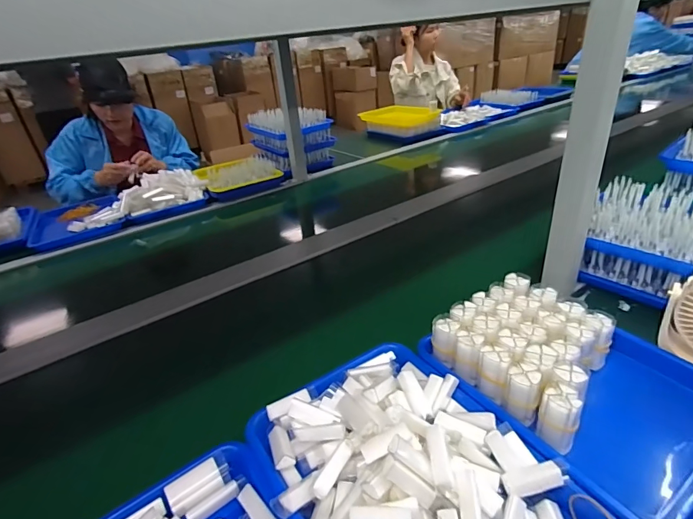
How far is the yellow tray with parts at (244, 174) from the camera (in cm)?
132.6
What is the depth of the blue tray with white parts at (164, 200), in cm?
127.3
